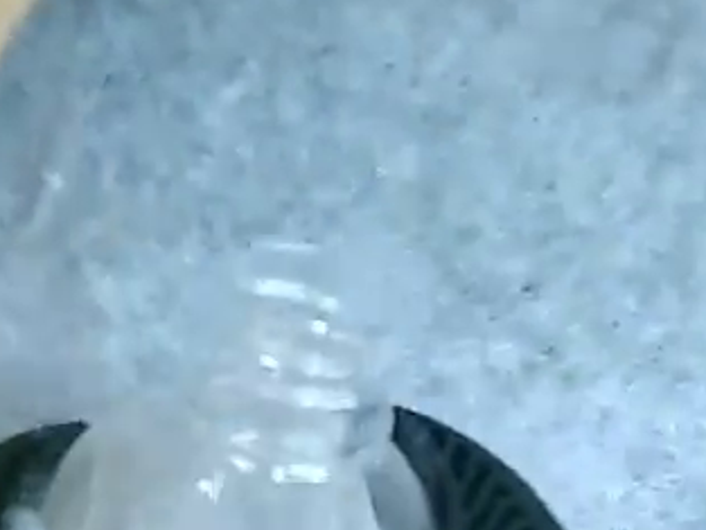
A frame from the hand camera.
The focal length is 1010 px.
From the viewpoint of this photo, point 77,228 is 14.5 centimeters away.
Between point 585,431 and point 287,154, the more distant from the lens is point 585,431.
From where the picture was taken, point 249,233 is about 14.9 centimeters away.
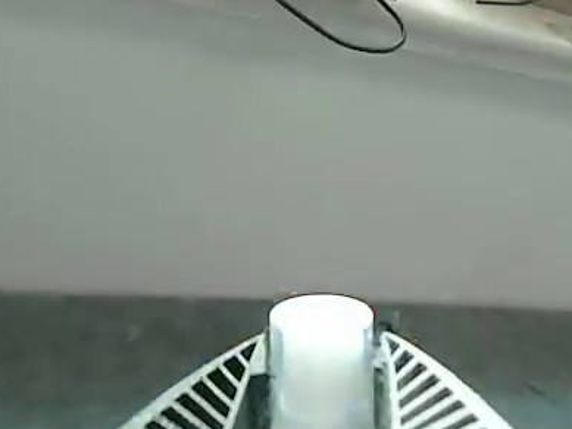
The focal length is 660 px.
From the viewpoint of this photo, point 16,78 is 38.8 centimeters away.
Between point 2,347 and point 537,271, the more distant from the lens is point 537,271.
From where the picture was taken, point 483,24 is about 43.3 centimeters away.
